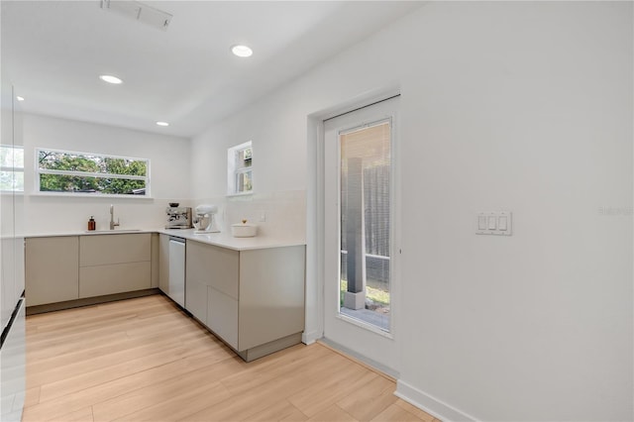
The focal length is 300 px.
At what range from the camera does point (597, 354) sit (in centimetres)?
119

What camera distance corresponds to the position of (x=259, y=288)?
2.32 metres

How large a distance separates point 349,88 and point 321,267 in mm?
1516

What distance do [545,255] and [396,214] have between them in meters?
0.90

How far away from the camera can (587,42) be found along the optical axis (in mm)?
1217

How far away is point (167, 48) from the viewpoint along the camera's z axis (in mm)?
2232

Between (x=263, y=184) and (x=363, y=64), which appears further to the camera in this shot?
(x=263, y=184)

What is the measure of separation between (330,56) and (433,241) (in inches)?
65.2

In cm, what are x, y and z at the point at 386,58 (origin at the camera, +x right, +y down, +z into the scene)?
(47, -102, 198)

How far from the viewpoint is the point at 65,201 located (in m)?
3.92

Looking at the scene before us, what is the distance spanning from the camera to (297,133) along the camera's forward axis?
269 centimetres

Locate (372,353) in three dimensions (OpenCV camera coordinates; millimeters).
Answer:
(418, 1062, 2205)

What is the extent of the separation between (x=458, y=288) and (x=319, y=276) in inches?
51.6

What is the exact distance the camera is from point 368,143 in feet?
7.48

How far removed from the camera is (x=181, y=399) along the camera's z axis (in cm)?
182

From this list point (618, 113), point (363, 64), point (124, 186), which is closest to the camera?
point (618, 113)

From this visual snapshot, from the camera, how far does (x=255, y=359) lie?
231 centimetres

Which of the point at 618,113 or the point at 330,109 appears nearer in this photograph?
the point at 618,113

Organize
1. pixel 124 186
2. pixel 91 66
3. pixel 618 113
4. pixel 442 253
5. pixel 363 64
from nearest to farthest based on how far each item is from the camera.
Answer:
pixel 618 113
pixel 442 253
pixel 363 64
pixel 91 66
pixel 124 186

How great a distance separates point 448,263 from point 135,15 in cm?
243

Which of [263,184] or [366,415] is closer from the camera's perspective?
[366,415]

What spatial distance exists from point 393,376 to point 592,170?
1673mm

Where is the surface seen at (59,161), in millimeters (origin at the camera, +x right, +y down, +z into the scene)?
(-3429, -654, 3939)
